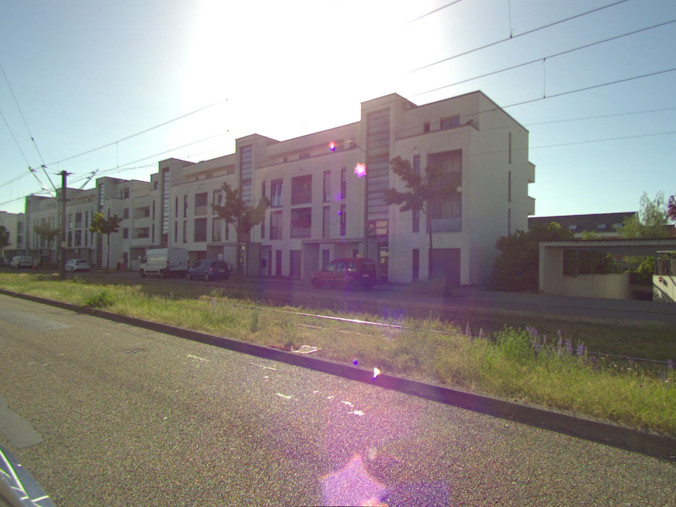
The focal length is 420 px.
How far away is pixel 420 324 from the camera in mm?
9837

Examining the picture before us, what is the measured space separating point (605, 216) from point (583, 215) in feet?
10.4

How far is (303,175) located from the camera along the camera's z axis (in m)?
35.7

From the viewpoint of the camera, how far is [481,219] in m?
27.4

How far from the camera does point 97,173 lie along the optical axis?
29.1 metres

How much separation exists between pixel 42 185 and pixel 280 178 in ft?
57.3

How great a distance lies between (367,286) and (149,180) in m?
44.5

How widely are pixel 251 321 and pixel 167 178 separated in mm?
48299

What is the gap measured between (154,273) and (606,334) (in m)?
34.5

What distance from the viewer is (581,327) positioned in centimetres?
987

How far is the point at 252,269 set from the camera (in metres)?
35.7

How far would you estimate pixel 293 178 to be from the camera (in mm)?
36484

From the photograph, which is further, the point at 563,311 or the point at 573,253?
the point at 573,253

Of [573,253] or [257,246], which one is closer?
[573,253]

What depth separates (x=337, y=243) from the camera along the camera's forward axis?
93.9 ft

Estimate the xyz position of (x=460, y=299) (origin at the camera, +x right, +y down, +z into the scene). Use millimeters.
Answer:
(5418, 1975, 18639)

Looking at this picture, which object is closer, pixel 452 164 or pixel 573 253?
pixel 573 253

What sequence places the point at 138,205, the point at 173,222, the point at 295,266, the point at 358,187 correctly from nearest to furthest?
the point at 358,187 → the point at 295,266 → the point at 173,222 → the point at 138,205

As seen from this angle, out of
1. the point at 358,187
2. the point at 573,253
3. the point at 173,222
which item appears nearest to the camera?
the point at 573,253

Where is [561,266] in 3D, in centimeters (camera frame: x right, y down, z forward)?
(1191, 67, 2241)

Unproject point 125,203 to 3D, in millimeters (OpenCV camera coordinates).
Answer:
(-30715, -7080, 61081)

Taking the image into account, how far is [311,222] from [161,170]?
1046 inches

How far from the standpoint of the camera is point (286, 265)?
121 feet
